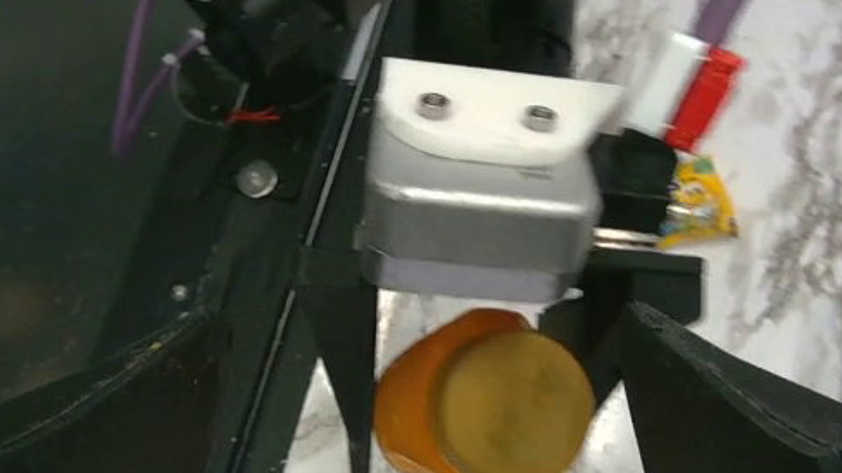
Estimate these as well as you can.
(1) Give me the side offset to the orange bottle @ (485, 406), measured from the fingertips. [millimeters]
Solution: 15 millimeters right.
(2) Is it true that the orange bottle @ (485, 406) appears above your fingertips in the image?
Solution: No.
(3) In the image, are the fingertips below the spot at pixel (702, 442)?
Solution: No.
